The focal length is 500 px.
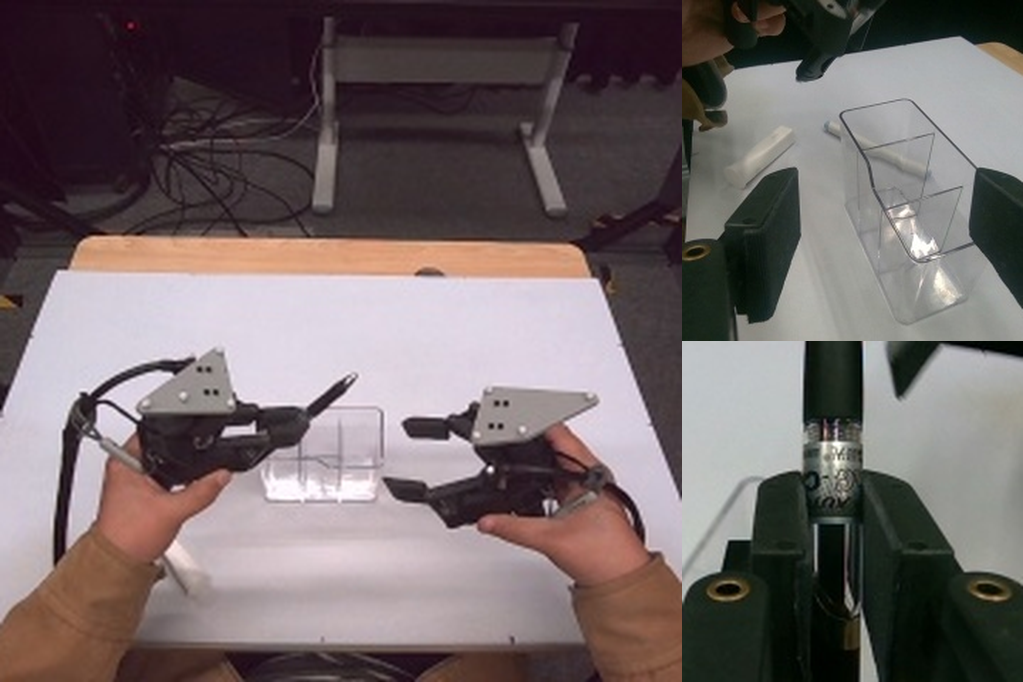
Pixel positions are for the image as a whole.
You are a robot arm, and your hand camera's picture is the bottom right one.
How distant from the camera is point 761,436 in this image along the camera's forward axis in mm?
406

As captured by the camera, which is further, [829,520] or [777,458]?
[777,458]

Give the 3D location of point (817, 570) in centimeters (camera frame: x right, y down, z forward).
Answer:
(-0.7, 1.1, 9.2)

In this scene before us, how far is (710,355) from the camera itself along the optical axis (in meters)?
0.492

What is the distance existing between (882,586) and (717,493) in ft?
0.974

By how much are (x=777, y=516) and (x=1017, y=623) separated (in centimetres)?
4.1

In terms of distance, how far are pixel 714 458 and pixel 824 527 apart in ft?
1.035

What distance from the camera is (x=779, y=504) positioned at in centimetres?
8.6

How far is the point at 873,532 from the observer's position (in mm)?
86

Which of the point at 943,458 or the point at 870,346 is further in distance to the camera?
the point at 870,346

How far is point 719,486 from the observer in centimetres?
36.2

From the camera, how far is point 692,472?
371 mm

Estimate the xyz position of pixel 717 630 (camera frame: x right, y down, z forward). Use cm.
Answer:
(-1.7, 1.5, 6.1)

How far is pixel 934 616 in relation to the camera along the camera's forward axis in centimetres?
7.7

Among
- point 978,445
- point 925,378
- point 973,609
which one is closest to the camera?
point 973,609

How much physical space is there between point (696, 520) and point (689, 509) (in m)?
0.012

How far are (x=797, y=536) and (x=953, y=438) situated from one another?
13.94 inches

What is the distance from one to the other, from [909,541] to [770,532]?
2.2 cm

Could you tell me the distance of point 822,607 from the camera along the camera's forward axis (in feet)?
0.292

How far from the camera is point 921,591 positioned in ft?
0.252

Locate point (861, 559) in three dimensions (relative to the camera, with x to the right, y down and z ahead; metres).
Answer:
(0.001, 0.009, 0.092)

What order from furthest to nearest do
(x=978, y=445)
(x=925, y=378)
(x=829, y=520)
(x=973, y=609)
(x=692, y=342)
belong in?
(x=692, y=342) → (x=925, y=378) → (x=978, y=445) → (x=829, y=520) → (x=973, y=609)

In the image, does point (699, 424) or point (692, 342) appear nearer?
point (699, 424)
